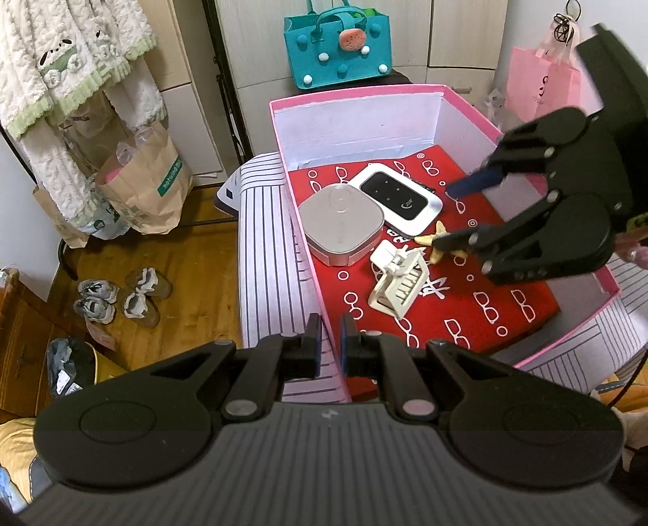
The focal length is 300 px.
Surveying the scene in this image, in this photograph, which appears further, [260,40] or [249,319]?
[260,40]

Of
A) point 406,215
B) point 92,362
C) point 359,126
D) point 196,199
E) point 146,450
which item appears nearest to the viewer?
point 146,450

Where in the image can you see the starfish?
(426, 240)

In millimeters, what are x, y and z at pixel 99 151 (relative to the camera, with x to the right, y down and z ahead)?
(-958, -416, 959)

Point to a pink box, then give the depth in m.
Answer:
(365, 91), 0.288 m

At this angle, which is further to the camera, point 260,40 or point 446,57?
point 446,57

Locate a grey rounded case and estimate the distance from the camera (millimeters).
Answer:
[342,222], 273 millimeters

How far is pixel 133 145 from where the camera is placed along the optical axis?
83.4 cm

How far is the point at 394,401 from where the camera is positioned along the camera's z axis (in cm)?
6.2

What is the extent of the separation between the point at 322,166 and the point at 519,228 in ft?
0.775

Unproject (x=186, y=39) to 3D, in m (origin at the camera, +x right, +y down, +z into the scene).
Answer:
(-0.496, -0.746, 0.791)

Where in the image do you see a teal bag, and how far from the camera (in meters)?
[336, 48], 0.693 meters

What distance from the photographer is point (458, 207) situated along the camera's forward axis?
0.290 m

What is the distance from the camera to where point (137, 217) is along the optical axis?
88.3 centimetres

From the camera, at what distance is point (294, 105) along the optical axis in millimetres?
284

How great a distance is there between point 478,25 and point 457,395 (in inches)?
49.60

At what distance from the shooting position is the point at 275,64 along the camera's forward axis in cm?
84.3

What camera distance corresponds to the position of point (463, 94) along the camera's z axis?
41.56 inches

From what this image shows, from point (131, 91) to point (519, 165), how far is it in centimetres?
111.1

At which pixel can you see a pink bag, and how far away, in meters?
(543, 85), 0.678 meters

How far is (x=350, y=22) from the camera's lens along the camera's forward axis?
0.633 metres

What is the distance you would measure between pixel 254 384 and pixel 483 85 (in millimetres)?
1385
